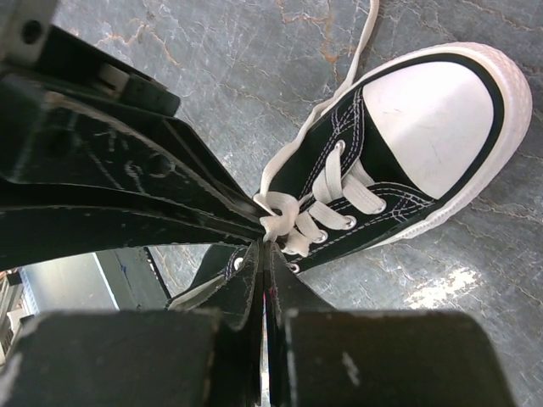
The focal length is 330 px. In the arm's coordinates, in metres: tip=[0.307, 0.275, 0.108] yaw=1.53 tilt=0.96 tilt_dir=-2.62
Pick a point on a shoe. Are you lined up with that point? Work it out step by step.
Shoe: at (391, 156)
Spot straight below the gripper: (304, 238)
Error right in the image ≈ 0.040 m
Error up in the image ≈ 0.042 m
Image right, in the arm's axes = (cos(yaw), sin(yaw)) = (cos(1.53), sin(1.53)) = (0.041, 0.999)
Image up, in the arm's axes = (-sin(yaw), cos(yaw)) = (-0.999, 0.041)
Move = error right * image right + error up * image up = 0.040 * (0.041, 0.999) + 0.042 * (-0.999, 0.041) = (-0.040, 0.042) m
New position = tip + move = (0.307, 0.275) + (-0.040, 0.042) = (0.267, 0.317) m
Distance to move = sqrt((-0.040)^2 + 0.042^2) = 0.058 m
Lined up (within 0.02 m)? 0.058 >= 0.02, so no
